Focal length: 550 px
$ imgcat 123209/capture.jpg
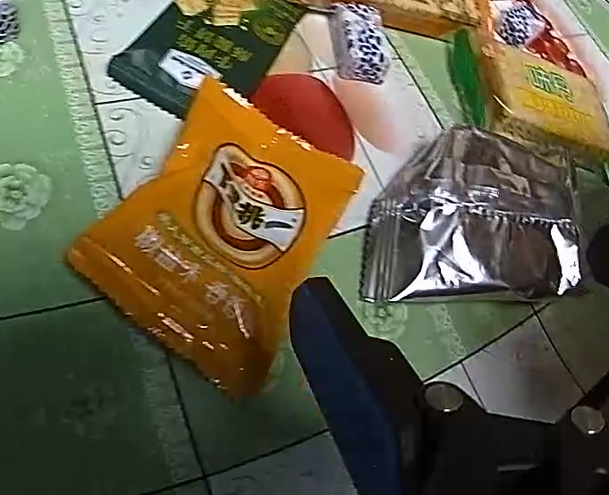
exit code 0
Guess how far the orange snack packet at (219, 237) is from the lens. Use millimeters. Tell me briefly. 159 millimeters from the camera.
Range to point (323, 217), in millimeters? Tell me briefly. Close to 178 millimeters.
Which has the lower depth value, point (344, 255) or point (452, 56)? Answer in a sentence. It's point (344, 255).
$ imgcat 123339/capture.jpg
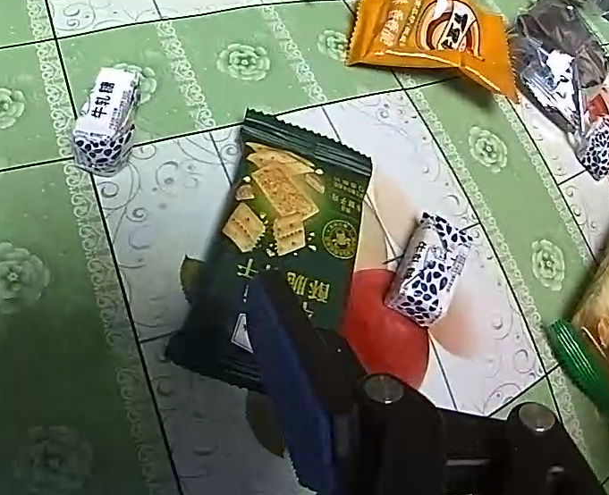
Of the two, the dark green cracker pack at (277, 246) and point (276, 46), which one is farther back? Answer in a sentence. It's point (276, 46).
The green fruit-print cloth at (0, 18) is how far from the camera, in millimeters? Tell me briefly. 185 millimeters or so.
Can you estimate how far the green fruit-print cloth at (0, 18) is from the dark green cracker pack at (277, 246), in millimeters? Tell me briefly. About 146 millimeters, straight-line.
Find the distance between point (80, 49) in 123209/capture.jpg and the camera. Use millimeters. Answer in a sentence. I'd say 180 millimeters.
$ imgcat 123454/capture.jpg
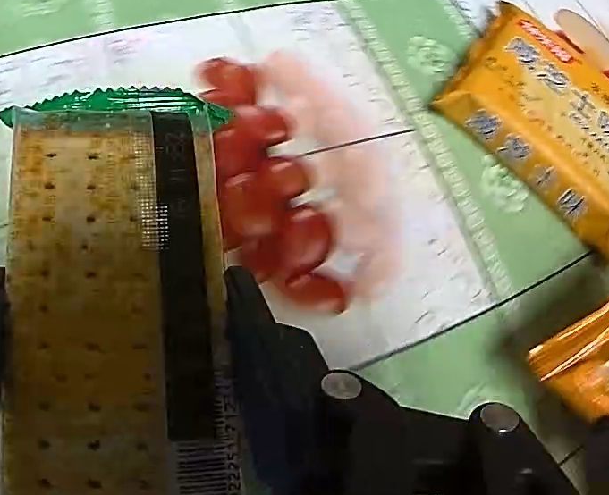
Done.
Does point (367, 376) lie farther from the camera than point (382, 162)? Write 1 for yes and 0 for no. 0
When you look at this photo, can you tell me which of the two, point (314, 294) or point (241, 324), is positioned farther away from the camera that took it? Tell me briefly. Probably point (314, 294).
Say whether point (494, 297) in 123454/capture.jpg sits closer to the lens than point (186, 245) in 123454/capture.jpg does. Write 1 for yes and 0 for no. 0
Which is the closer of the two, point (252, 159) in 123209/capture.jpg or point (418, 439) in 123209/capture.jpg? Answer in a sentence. That's point (418, 439) in 123209/capture.jpg.
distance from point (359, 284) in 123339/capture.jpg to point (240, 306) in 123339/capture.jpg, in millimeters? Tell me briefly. About 47 millimeters apart.
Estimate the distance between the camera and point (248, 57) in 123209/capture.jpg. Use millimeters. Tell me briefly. Approximately 195 millimeters.
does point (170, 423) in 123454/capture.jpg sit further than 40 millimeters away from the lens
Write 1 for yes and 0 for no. 1
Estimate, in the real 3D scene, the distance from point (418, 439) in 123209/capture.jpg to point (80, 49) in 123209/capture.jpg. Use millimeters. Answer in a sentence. The distance is about 174 millimeters.
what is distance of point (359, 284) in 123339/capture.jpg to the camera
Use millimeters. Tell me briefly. Close to 190 millimeters.
